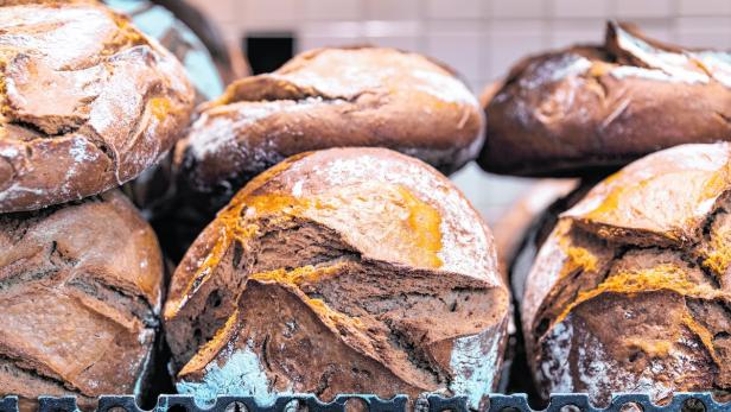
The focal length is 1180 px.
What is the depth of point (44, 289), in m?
0.799
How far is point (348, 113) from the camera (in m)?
0.893
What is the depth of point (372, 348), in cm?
78.3
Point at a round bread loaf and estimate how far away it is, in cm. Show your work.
Position in the image: (329, 116)
Edge pixels: (177, 145), (471, 95)
Size in pixels = sqrt((471 - 177)^2 + (145 - 95)^2) = 298 px
Real size: about 23.0 cm
Distance = focal length * real size / size in pixels = 1180 * 23.0 / 298 = 91.1 cm
